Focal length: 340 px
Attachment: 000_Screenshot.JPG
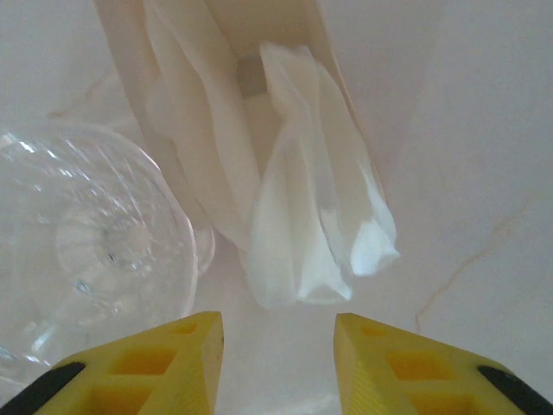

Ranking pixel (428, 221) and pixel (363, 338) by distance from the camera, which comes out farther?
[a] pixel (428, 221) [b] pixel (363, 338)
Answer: [a]
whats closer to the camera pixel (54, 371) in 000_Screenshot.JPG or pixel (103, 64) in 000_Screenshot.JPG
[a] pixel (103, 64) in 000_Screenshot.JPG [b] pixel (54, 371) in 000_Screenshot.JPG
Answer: [b]
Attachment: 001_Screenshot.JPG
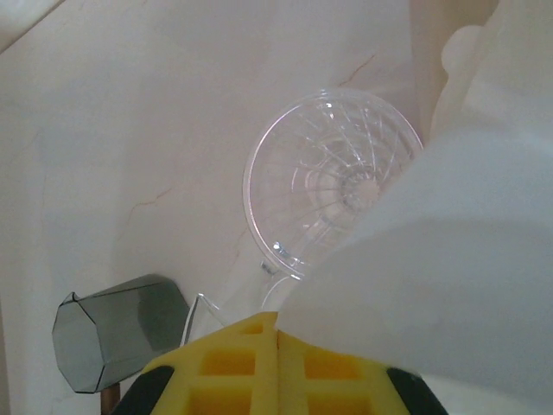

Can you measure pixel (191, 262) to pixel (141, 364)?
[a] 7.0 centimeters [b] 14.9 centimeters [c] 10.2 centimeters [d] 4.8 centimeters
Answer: [c]
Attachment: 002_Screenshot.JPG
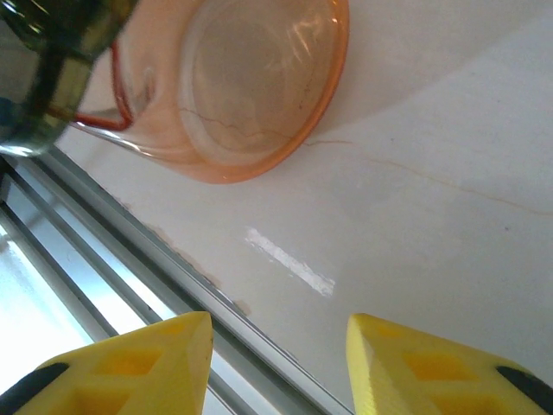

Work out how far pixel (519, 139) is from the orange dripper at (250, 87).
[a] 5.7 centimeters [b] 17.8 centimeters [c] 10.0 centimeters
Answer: [c]
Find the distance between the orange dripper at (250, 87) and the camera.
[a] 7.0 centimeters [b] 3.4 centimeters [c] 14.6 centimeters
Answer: [c]
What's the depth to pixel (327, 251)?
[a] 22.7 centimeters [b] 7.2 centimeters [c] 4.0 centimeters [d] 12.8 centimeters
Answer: [d]
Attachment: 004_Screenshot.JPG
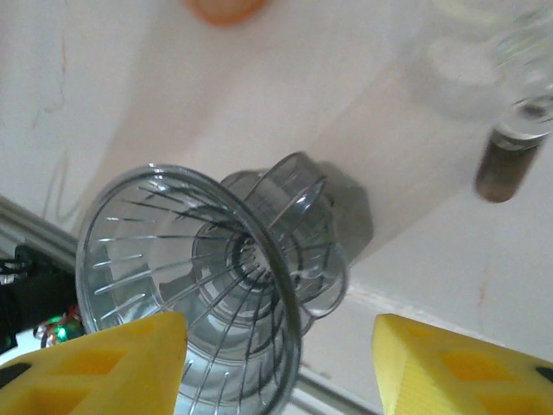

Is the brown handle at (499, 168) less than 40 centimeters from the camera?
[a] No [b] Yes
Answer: [b]
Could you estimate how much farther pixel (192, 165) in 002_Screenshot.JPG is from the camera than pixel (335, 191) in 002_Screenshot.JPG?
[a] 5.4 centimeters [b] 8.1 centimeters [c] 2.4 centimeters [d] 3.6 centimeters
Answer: [d]
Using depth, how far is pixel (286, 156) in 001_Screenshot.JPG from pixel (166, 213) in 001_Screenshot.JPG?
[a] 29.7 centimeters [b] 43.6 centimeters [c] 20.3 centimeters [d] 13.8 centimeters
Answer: [c]
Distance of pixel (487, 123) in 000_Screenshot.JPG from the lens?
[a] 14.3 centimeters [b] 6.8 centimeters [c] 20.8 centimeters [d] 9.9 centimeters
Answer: [c]
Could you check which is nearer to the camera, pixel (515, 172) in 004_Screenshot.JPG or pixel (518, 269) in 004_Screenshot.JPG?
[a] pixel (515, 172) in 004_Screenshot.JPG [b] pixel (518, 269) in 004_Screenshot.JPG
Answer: [a]
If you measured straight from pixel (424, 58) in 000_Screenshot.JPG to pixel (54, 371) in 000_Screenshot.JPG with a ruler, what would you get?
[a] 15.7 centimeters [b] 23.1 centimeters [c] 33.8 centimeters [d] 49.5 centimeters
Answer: [b]
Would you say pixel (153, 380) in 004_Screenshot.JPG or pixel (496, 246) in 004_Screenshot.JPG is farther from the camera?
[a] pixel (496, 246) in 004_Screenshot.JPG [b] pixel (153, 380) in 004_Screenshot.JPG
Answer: [a]
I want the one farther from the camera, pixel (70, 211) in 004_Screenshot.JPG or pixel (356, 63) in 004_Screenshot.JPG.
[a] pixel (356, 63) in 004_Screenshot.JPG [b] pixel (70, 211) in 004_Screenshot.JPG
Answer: [b]
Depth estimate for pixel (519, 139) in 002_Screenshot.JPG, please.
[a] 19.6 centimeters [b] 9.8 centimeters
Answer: [b]
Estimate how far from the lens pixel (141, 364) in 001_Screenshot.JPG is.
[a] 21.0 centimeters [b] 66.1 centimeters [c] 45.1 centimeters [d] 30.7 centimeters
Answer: [d]
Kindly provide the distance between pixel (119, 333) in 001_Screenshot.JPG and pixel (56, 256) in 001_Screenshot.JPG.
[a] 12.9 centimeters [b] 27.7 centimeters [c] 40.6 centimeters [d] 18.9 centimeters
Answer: [b]
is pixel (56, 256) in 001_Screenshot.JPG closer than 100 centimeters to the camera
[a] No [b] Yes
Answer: [b]
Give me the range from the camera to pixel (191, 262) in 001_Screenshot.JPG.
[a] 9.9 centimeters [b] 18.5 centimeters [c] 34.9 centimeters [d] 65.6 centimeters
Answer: [c]
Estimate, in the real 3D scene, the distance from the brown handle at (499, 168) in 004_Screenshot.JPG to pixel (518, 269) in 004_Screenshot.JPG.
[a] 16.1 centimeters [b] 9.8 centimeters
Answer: [b]
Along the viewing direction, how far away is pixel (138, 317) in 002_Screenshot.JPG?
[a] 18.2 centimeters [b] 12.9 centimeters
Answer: [a]
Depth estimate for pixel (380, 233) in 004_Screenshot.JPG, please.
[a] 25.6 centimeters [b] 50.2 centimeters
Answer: [a]
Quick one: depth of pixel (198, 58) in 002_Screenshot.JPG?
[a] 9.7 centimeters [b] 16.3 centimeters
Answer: [b]
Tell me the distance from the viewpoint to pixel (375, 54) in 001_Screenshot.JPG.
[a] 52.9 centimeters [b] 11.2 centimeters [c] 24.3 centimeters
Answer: [c]
